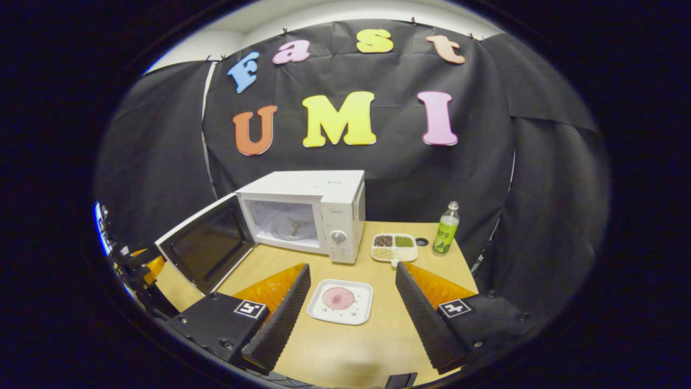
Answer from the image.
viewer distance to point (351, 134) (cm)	73
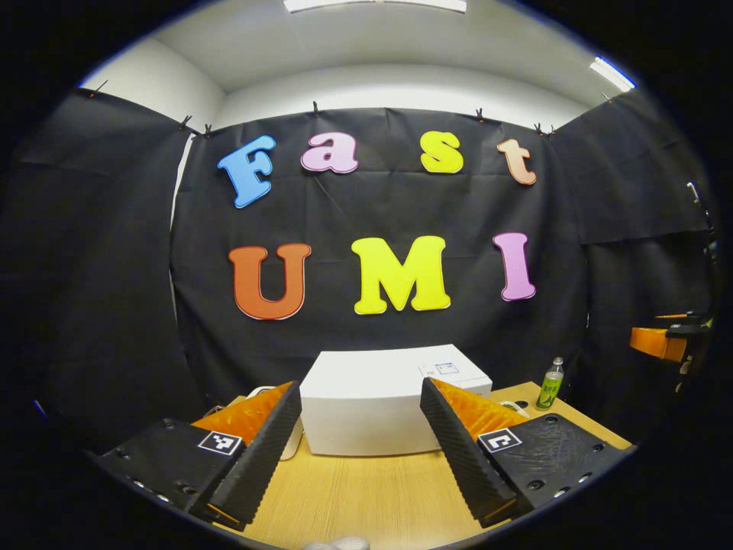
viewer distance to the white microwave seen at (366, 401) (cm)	39
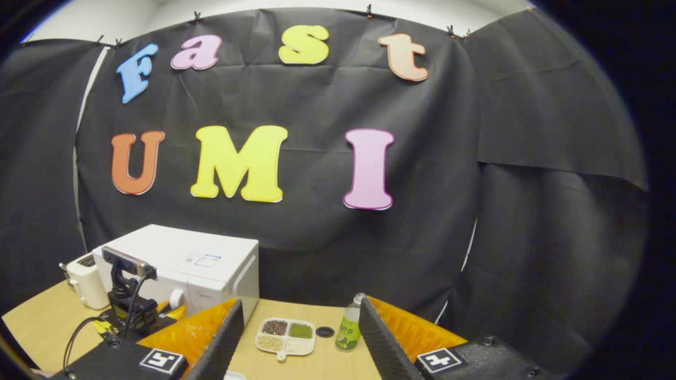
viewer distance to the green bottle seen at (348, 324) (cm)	46
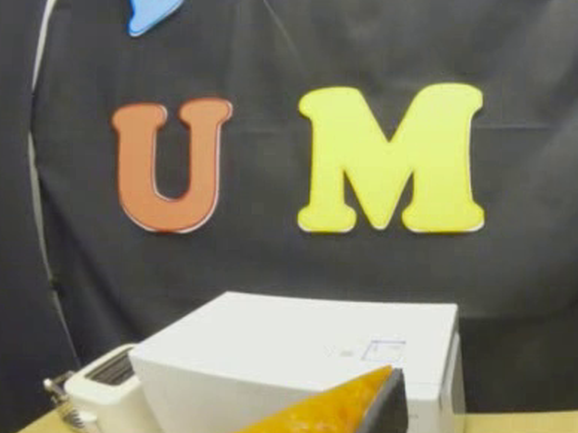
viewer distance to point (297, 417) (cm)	12
